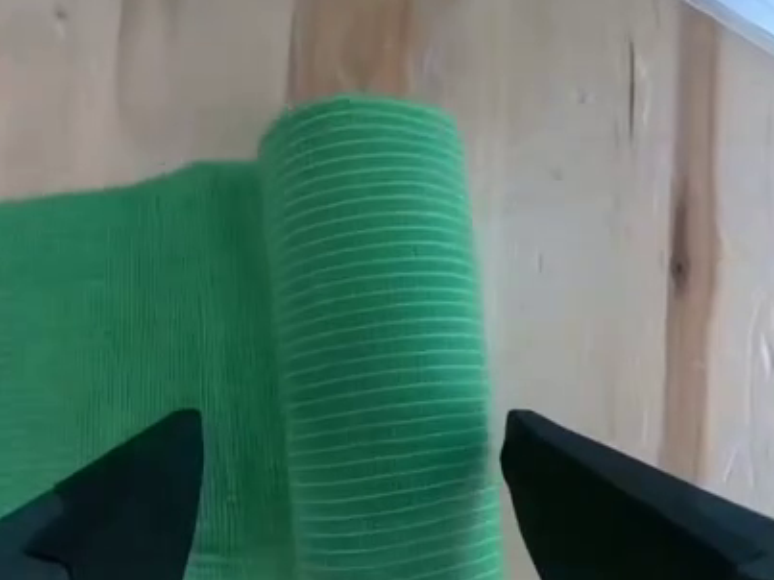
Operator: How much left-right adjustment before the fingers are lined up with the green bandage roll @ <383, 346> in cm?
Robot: right by 0.4
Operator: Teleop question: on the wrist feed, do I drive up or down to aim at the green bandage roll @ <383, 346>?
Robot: up
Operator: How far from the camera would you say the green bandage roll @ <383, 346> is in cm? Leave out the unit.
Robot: 10.6
